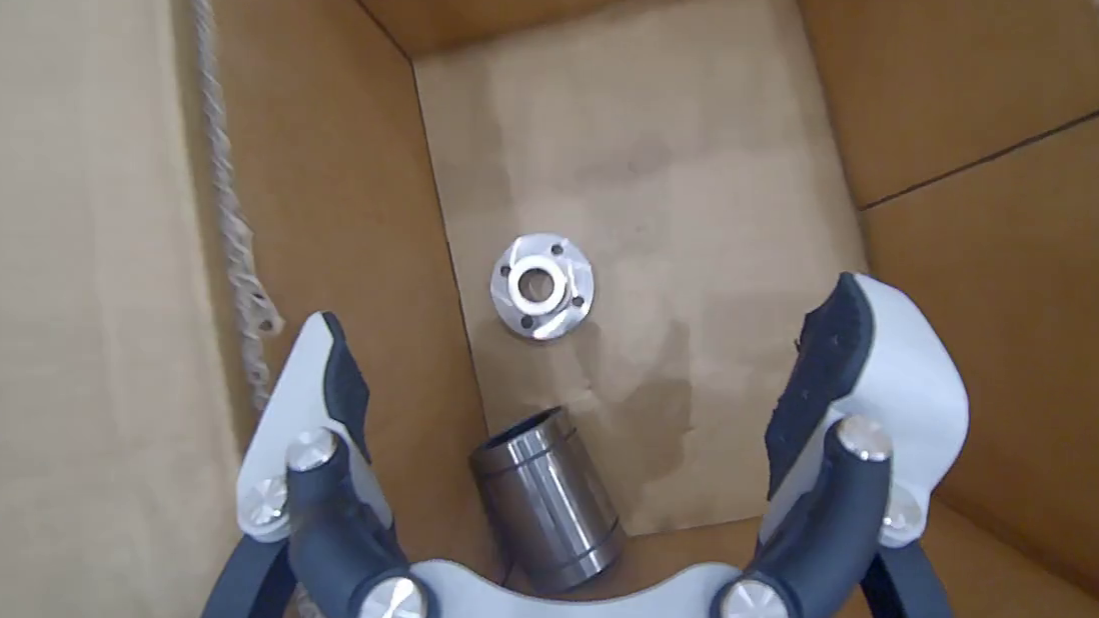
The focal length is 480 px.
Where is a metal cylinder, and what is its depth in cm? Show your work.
Location: (551, 509)
Edges: (497, 528), (599, 479)
Size in pixels = √((599 - 497)² + (528 - 479)²) = 113 px
True size ≈ 5.1 cm
Depth = focal length × true size / size in pixels = 480 × 5.1 / 113 = 21.7 cm
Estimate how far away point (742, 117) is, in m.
0.247
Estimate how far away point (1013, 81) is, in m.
0.130
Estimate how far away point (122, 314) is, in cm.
10.2
